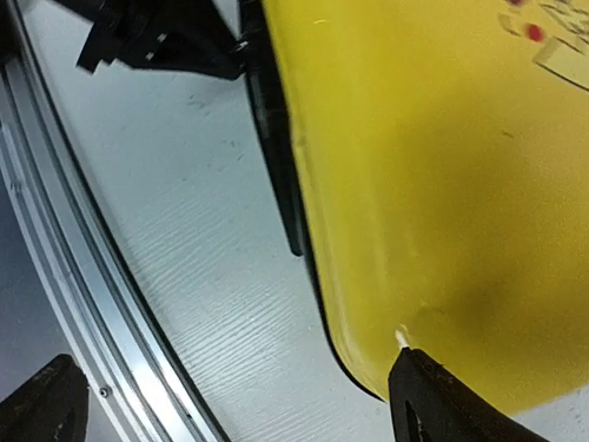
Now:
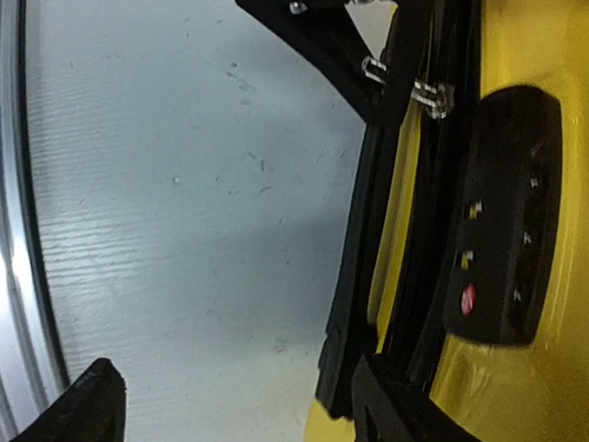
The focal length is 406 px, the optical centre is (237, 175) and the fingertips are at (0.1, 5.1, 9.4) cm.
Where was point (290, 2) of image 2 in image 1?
[146, 55]
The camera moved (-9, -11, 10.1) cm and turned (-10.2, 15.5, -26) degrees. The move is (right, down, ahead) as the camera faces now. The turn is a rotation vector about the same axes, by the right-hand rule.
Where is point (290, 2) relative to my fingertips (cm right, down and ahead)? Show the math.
Match in image 1: (146, 55)
Lens distortion: noticeable, but triangulation still works here
Without the rotation = (146, 55) rotated by (10.2, -15.5, 26) degrees = (105, -103)
Disparity in x = 105 − 290 = -185 px
Pixels from centre = 105 − 237 = -132 px
Depth = (focal length × move right − pixels from centre × move ahead) / disparity = (406 × (-9) − (-132) × 10.1) / (-185) = (-3654 − (-1333.2)) / (-185) = -2320.8 / (-185) = 12.5 cm
Right of the camera ≈ 1.7 cm
Down from the camera ≈ -5.7 cm
From the fingertips = (right, down, depth) − fingertips = (1.7, -5.7, 12.5) − (0.1, 5.1, 9.4) = (1.6, -10.8, 3.1) cm
Would closing now pinch that exact spot? no
